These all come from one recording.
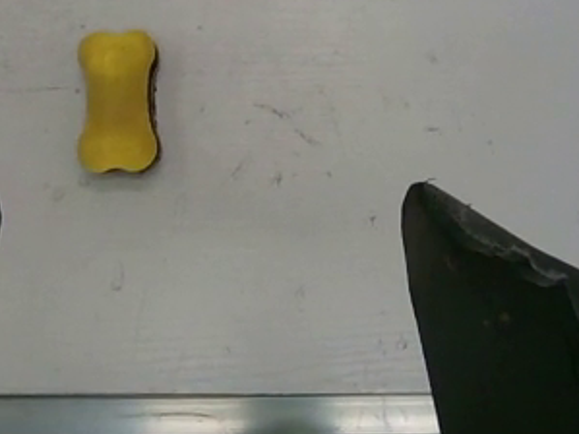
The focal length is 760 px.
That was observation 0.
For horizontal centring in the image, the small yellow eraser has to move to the right.
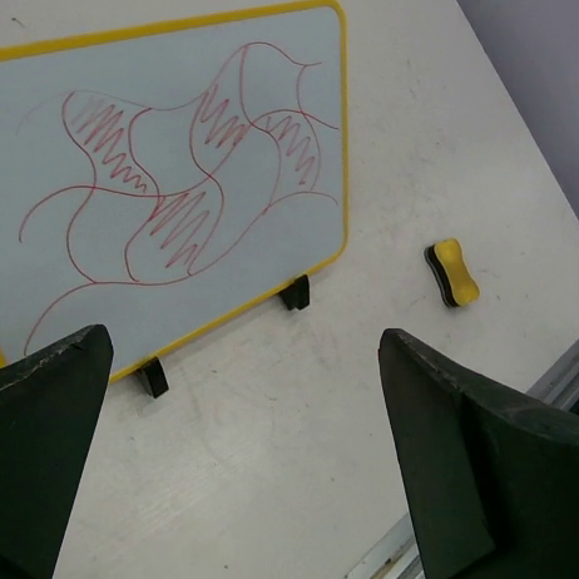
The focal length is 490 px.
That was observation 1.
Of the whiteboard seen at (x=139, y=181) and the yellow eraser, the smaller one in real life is the yellow eraser.
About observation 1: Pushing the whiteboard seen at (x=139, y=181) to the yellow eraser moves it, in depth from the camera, farther
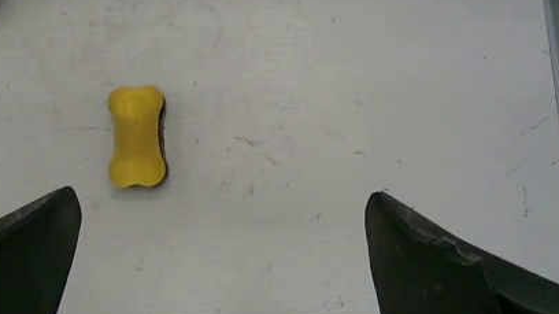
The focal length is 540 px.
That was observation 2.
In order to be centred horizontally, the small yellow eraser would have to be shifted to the right.
